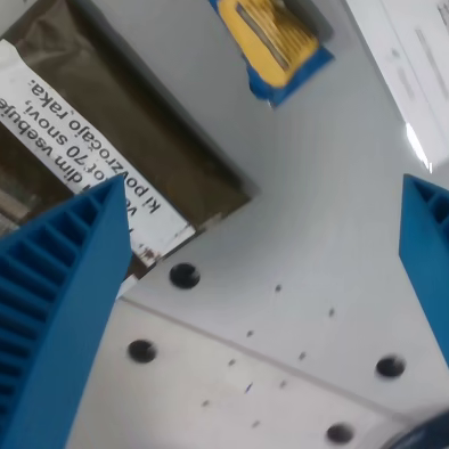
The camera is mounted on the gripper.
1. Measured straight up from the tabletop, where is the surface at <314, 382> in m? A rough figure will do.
It's 0.00 metres up.
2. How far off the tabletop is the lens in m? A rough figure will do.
It's 0.34 metres up.
